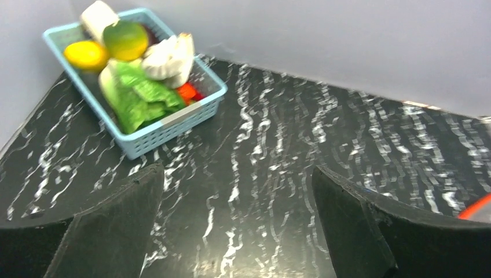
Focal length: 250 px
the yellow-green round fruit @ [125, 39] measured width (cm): 8
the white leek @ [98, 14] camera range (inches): 18
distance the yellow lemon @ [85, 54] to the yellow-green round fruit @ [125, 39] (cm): 10
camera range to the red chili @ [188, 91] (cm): 50
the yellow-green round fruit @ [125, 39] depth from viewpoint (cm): 43
